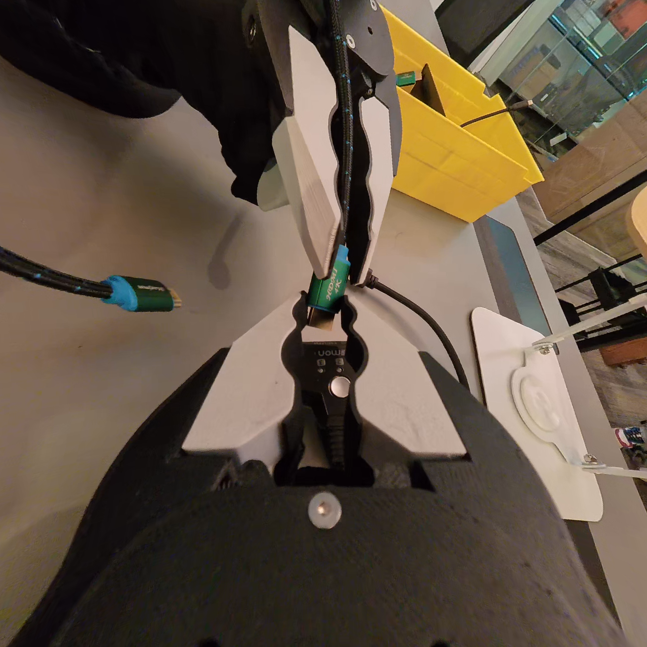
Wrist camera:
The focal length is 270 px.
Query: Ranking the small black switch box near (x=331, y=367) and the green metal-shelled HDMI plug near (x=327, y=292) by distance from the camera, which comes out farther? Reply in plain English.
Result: The small black switch box sits farther back.
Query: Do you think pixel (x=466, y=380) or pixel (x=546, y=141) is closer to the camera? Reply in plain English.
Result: Pixel (x=466, y=380).
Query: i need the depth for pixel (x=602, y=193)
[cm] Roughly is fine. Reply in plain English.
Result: Roughly 236cm from the viewpoint.
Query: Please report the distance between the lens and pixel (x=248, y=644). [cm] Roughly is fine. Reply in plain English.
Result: Depth: 4cm.
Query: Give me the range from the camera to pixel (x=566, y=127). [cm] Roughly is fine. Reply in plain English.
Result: That's 373cm.
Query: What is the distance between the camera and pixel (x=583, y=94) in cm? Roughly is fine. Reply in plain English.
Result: Looks like 358cm.
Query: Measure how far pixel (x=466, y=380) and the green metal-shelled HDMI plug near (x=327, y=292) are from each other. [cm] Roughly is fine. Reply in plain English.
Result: My estimate is 21cm.
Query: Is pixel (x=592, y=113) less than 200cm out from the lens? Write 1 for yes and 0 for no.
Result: 0
